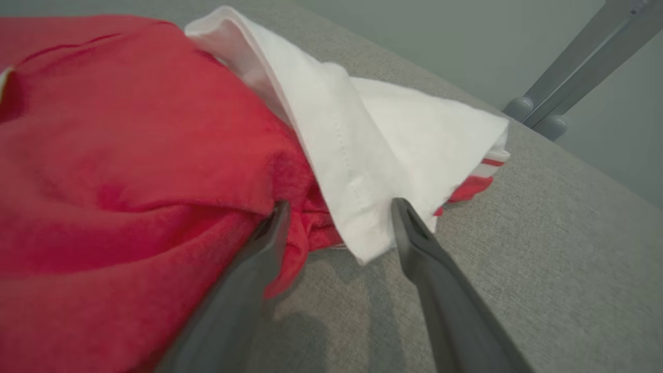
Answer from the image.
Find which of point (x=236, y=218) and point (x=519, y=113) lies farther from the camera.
Point (x=519, y=113) is further away.

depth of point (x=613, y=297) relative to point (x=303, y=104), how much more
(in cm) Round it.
5 cm farther.

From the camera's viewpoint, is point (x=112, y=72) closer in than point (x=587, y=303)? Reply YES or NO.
YES

